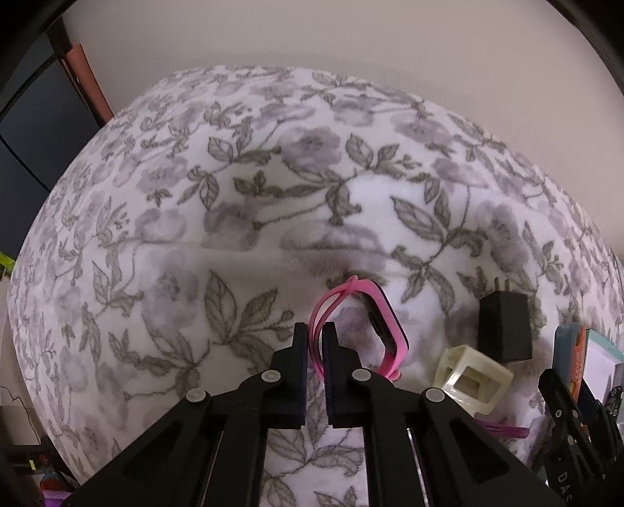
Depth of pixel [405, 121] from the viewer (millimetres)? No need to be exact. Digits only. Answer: 232
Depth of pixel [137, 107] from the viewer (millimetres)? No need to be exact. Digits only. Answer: 316
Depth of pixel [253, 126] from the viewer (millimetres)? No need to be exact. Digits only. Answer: 237
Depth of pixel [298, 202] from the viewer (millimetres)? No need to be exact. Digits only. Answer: 192
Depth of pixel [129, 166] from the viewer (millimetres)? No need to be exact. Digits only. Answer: 235
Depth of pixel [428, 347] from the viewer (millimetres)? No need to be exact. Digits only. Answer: 146
